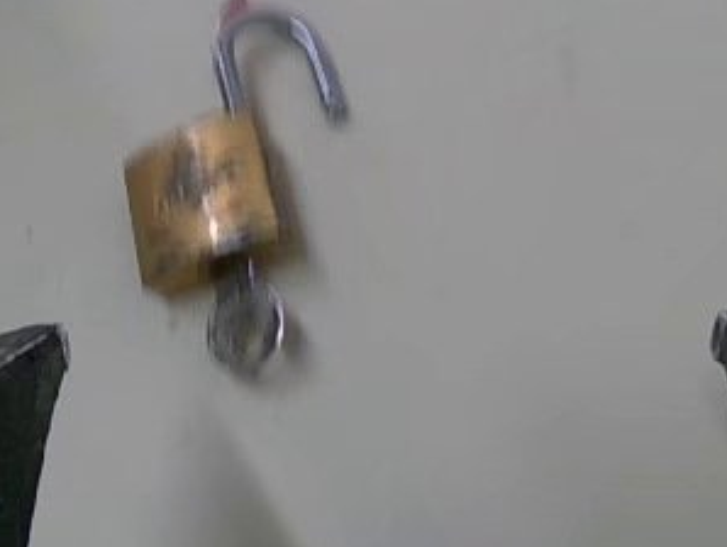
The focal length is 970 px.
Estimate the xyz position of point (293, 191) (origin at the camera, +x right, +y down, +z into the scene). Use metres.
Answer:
(-0.011, -0.013, 0.154)

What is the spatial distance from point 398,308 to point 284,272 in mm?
19

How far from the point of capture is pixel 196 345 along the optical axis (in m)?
0.145

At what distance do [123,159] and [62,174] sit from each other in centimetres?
1.1

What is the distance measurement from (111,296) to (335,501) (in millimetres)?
48

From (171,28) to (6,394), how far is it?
10.4 cm

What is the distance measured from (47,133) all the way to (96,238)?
0.93 inches

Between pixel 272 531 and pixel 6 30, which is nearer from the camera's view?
pixel 272 531

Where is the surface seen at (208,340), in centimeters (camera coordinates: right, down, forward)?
(-2.4, 1.0, 14.6)

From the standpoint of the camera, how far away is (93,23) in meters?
0.173

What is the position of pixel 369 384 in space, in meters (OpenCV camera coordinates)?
(0.001, 0.016, 0.141)

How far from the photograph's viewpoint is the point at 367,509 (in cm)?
13.5

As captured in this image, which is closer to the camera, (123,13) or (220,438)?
(220,438)

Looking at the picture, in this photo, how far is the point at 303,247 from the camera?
0.151 meters

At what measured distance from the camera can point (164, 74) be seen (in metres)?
0.166

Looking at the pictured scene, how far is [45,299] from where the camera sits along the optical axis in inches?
5.87

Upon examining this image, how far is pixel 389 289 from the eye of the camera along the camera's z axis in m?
0.147

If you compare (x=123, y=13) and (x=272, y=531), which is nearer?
(x=272, y=531)

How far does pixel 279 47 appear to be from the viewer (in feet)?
0.547

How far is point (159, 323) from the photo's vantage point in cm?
14.7
